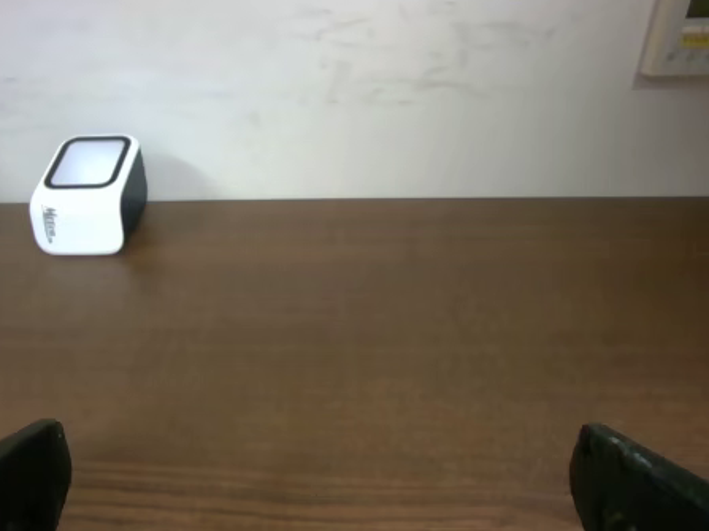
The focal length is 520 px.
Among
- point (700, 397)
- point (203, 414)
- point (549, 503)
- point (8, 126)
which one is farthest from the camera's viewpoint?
point (8, 126)

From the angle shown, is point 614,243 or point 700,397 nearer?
point 700,397

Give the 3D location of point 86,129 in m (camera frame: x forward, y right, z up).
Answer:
(0.573, -0.312, 0.159)

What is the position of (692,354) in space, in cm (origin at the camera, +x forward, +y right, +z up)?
(39.0, 24.5, -6.4)

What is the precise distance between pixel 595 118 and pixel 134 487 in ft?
1.909

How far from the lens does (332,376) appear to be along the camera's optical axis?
35.8cm

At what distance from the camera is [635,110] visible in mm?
593

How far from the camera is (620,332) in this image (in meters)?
0.413

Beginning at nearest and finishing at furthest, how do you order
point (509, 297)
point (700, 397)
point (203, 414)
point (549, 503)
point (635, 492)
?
1. point (635, 492)
2. point (549, 503)
3. point (203, 414)
4. point (700, 397)
5. point (509, 297)

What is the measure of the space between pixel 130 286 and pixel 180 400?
0.163 m

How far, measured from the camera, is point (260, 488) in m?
0.278

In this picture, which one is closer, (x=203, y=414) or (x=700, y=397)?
(x=203, y=414)

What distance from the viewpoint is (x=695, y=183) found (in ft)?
2.104

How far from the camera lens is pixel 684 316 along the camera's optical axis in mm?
432

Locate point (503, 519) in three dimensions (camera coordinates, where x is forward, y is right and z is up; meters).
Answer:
(0.270, 0.076, -0.130)

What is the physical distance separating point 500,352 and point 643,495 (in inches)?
12.45

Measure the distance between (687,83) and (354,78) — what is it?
1.189 ft

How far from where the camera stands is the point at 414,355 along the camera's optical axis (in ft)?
1.246

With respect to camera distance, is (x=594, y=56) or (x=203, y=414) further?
(x=594, y=56)

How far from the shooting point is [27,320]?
0.404m

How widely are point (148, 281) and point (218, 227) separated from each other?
11.9 cm

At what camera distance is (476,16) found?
1.757 feet

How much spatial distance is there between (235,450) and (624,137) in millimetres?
550
